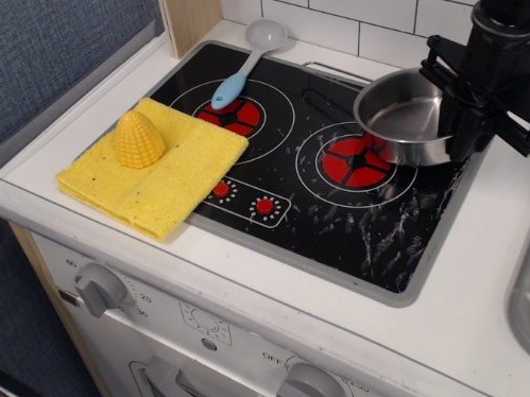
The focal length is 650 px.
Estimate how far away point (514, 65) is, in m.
0.395
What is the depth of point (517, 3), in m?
0.358
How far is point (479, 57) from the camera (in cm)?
39.5
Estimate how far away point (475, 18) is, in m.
0.376
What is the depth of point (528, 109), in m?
0.393
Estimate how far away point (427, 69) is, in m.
0.450
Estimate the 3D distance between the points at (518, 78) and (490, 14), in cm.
5.5
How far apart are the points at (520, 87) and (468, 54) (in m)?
0.040
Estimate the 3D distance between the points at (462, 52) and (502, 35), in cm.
6.2
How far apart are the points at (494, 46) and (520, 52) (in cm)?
2.0
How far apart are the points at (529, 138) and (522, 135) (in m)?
0.007
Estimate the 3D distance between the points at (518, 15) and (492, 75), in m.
0.043
